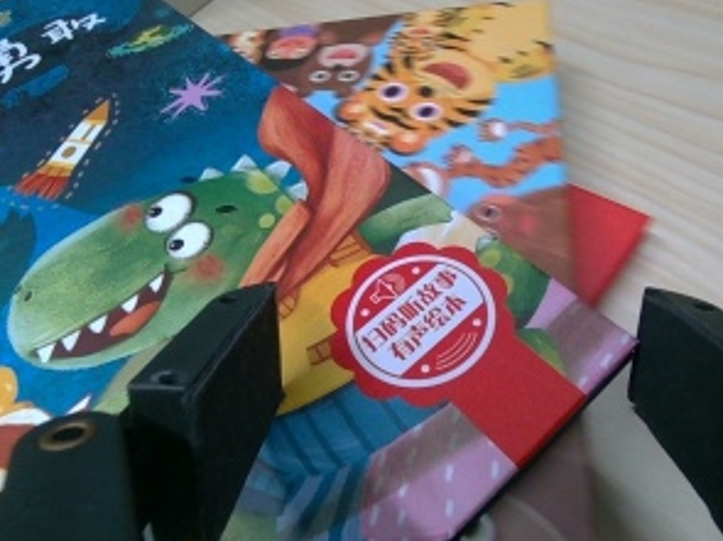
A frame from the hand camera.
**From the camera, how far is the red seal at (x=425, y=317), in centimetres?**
The depth of the red seal at (x=425, y=317) is 9.4 cm.

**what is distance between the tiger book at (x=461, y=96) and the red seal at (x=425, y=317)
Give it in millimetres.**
The vector from the tiger book at (x=461, y=96) to the red seal at (x=425, y=317) has a length of 86 mm.

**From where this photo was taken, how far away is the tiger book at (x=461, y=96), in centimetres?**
The distance from the camera to the tiger book at (x=461, y=96) is 15.4 cm.

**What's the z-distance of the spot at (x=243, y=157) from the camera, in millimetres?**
In this image, the depth of the spot at (x=243, y=157) is roughly 141 mm.

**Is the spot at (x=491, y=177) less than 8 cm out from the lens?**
no

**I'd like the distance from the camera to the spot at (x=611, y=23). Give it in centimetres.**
The estimated depth of the spot at (x=611, y=23) from the camera is 20.2 cm.

